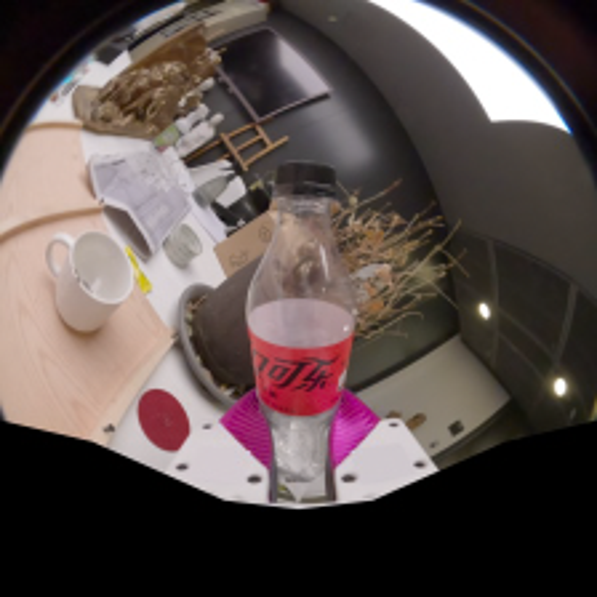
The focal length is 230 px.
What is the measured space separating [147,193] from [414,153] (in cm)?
275.0

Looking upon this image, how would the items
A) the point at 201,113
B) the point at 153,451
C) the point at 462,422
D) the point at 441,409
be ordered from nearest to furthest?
1. the point at 153,451
2. the point at 201,113
3. the point at 462,422
4. the point at 441,409

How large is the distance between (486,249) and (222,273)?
2.65m

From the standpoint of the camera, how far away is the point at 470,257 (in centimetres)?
227.3

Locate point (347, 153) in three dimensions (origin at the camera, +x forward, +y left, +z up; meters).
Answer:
(2.066, -0.501, 1.509)

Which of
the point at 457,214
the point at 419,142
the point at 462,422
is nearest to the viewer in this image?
the point at 419,142

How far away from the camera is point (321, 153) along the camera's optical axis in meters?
2.05

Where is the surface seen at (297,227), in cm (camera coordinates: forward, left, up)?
(8.7, 0.1, 2.7)

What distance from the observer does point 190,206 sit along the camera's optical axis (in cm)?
63.5

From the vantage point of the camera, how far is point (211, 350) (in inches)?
14.03

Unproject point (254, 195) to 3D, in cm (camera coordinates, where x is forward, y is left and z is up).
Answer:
(198.5, 42.0, 93.7)

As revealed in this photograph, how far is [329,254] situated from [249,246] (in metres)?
0.63

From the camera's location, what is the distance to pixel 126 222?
0.33 m

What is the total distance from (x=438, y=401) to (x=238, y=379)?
3601 mm

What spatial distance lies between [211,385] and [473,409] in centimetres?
368.4

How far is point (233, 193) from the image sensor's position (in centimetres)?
154.7

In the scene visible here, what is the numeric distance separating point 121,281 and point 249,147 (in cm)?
231.9

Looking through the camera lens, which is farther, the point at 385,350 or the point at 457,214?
the point at 385,350

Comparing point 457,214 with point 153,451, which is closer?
point 153,451

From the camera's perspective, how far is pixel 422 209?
2391 mm

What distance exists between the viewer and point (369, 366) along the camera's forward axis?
3479 millimetres

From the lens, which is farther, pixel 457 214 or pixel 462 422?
pixel 462 422

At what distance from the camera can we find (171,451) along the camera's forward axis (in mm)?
210
